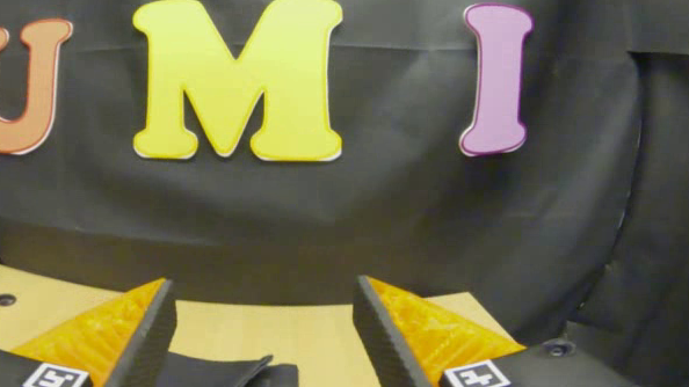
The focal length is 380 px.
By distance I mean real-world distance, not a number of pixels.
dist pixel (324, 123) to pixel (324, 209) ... 16.8 cm
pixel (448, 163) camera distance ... 66.9 cm
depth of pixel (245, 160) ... 60.8 cm
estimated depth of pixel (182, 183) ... 59.7 cm
